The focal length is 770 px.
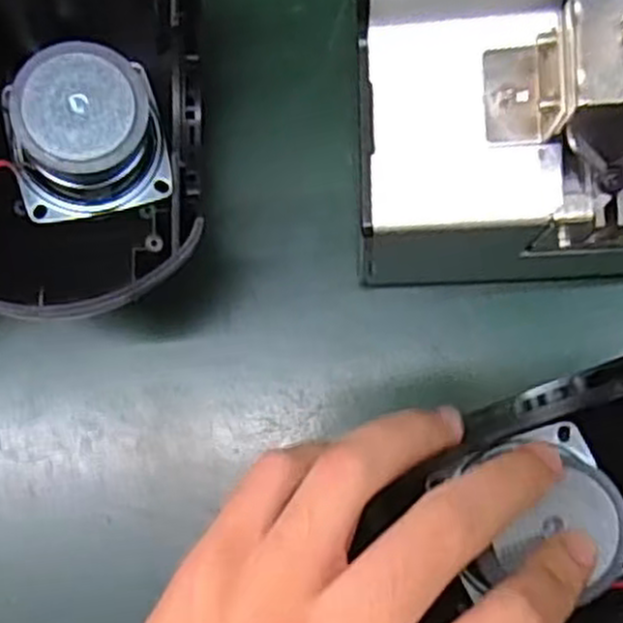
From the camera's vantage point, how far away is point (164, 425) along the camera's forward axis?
27.9 cm

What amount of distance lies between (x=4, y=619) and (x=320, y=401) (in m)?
0.148

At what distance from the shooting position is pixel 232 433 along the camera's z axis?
0.907 feet

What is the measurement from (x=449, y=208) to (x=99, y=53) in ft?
0.408

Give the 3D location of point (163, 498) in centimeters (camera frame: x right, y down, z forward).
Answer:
(-5.5, 6.9, 27.4)

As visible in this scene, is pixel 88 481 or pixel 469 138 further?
pixel 88 481

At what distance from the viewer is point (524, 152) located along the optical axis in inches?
8.18

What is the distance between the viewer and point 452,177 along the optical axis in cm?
20.9

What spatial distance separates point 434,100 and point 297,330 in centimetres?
10.2

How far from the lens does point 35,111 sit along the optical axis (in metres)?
0.244

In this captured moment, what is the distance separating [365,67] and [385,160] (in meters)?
0.025

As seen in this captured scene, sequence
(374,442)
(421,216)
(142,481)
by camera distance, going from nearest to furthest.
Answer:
(374,442) < (421,216) < (142,481)

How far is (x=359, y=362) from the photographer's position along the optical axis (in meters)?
0.280

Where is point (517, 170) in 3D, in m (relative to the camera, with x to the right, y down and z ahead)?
(0.052, -0.035, 0.208)

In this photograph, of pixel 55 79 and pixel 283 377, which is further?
pixel 283 377

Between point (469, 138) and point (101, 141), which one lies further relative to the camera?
point (101, 141)

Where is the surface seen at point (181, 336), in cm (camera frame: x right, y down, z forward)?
(-4.9, 1.0, 28.6)

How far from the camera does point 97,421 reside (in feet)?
0.918

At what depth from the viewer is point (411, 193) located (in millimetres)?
209

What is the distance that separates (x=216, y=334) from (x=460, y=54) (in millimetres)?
127

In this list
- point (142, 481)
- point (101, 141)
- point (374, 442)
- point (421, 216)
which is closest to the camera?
point (374, 442)

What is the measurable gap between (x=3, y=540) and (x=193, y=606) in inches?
4.98

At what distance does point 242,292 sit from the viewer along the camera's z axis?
0.287m
